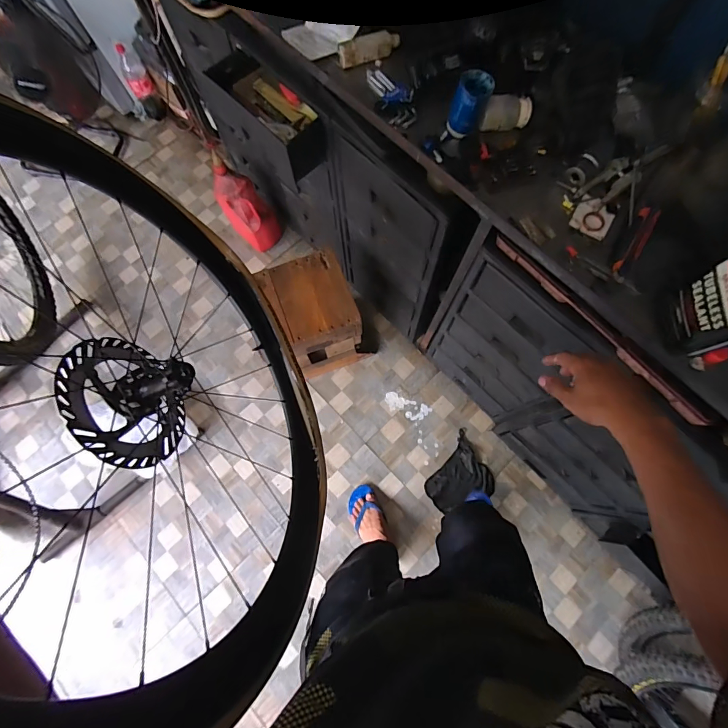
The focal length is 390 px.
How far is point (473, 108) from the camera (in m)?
0.639
